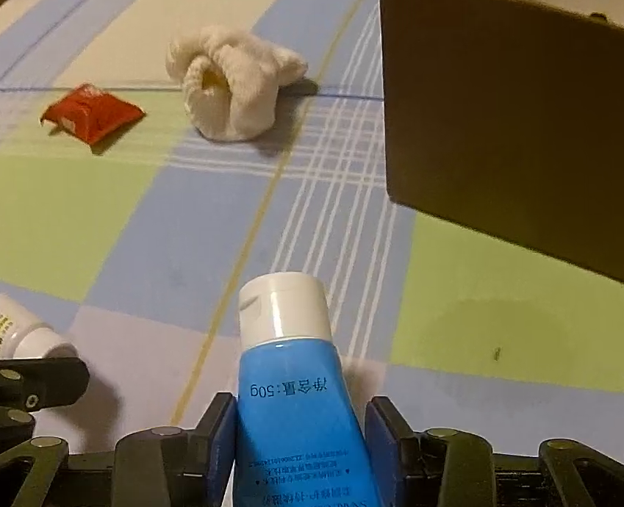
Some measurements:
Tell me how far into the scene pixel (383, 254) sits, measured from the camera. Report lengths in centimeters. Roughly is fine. I'd estimate 25 centimeters.
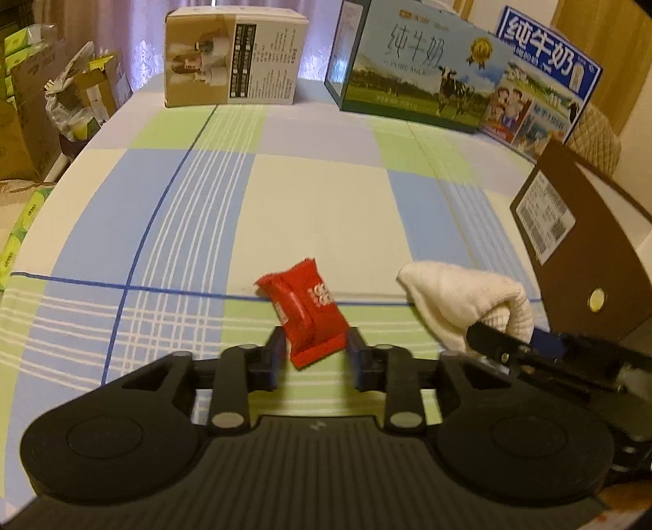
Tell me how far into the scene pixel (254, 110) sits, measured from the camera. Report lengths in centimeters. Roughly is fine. I'd estimate 37 centimeters.
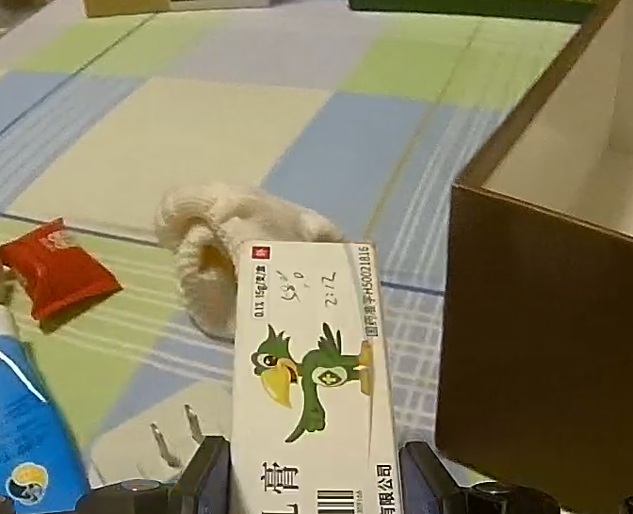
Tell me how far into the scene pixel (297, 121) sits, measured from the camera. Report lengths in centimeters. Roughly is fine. I'd estimate 45 centimeters.
